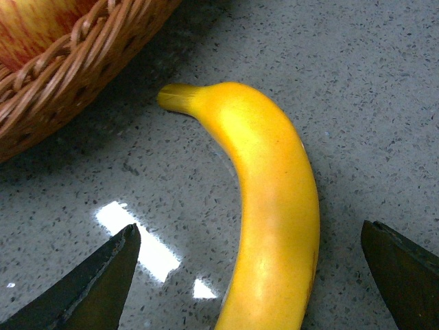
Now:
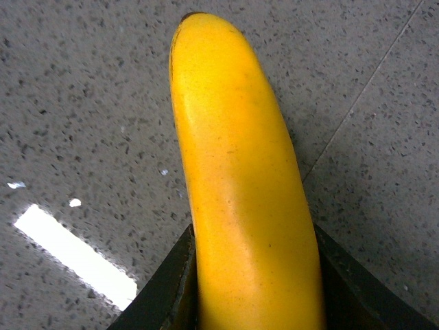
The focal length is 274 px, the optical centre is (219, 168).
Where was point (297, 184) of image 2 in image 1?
moved
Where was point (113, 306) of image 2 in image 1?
out of view
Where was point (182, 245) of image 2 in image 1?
on the gripper
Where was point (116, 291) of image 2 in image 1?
out of view
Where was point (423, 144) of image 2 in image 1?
out of view
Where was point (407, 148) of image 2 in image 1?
out of view
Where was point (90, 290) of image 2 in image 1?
out of view
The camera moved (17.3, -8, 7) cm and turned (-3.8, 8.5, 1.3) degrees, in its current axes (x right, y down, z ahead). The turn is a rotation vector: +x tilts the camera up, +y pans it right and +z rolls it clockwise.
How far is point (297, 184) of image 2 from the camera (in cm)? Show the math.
In image 1: it moved, so can't triangulate
Depth by eye ≈ 8.0 cm
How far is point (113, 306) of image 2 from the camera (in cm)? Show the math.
In image 1: out of view, so can't triangulate
Depth by eye ≈ 10.1 cm
